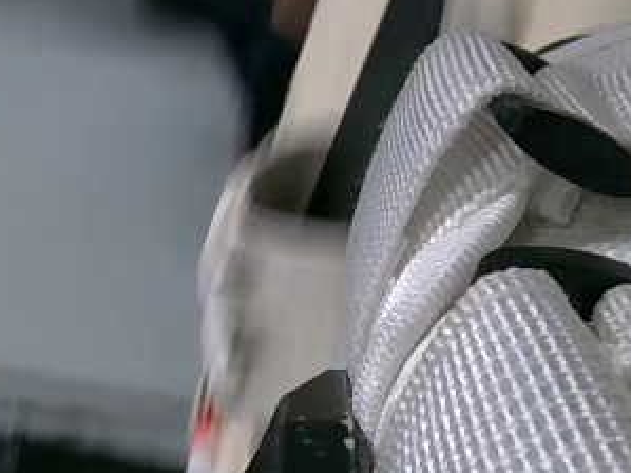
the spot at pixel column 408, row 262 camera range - 0.073 m.
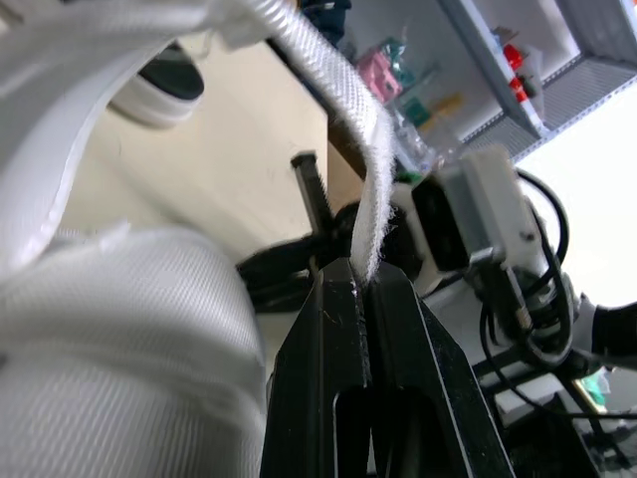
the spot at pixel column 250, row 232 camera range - 0.280 m.
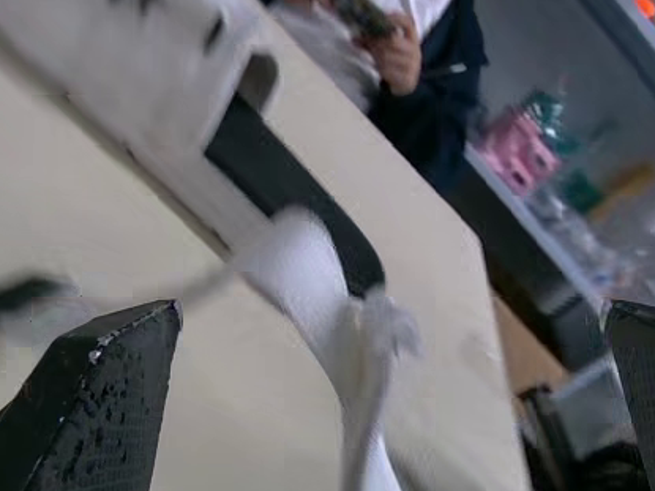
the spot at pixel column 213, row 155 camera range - 0.283 m.
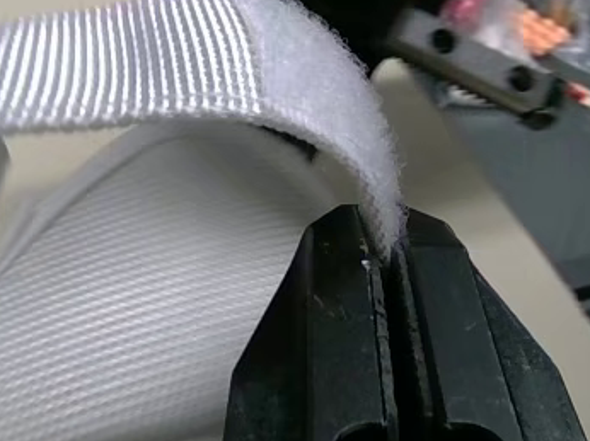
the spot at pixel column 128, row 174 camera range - 0.108 m.
